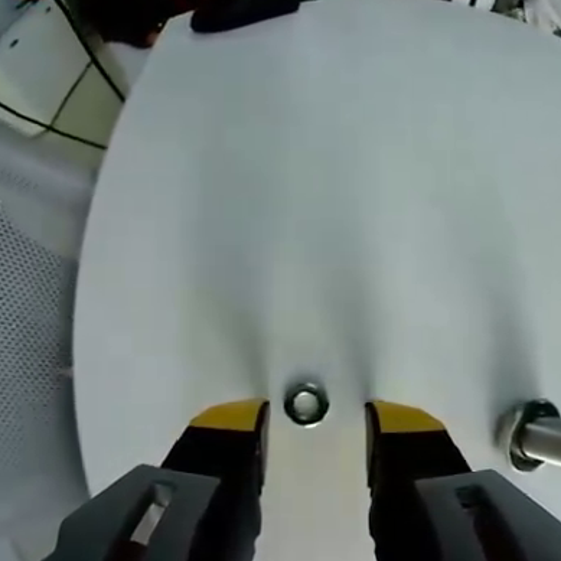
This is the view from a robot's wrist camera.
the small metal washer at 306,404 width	1.8 cm
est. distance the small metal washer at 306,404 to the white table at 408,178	12.3 cm
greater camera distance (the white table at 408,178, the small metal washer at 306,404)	the white table
